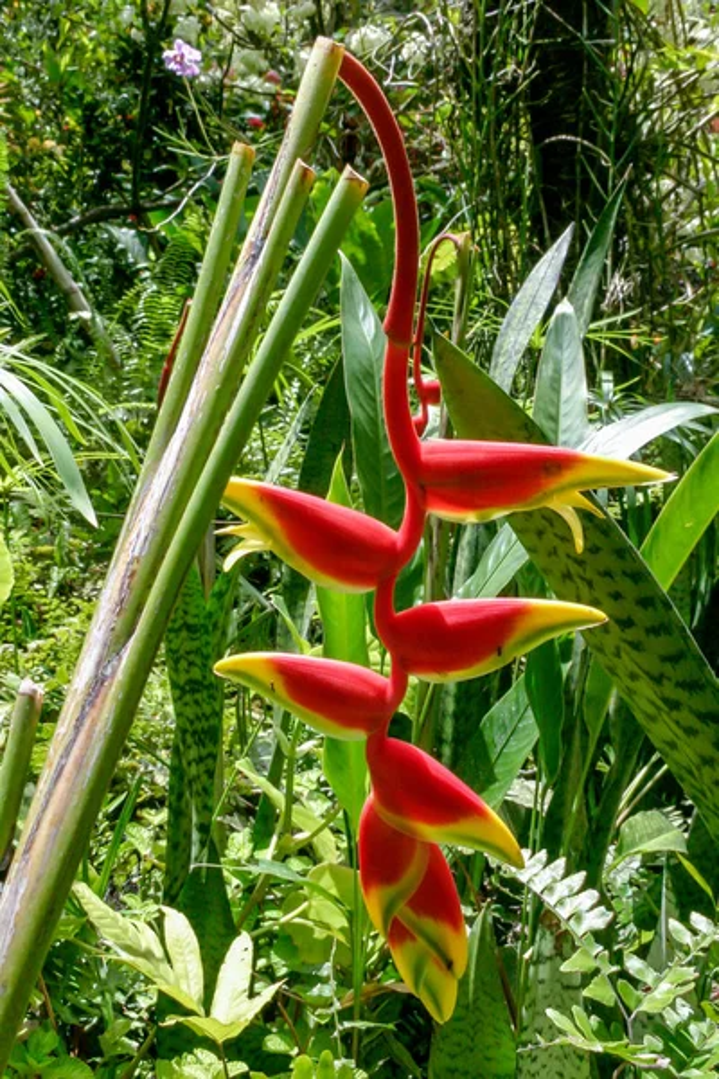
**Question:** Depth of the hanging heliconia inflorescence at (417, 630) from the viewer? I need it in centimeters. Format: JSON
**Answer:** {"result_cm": 89.5}

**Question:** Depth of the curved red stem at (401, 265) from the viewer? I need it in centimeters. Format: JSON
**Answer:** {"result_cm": 86.6}

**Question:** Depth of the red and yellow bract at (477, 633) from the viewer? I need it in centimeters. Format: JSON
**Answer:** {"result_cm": 89.2}

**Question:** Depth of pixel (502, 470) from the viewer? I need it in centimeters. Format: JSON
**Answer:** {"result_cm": 88.7}

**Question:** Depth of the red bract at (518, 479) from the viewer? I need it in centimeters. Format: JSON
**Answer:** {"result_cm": 89.2}

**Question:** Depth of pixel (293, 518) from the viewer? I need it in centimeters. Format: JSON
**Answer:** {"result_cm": 90.6}

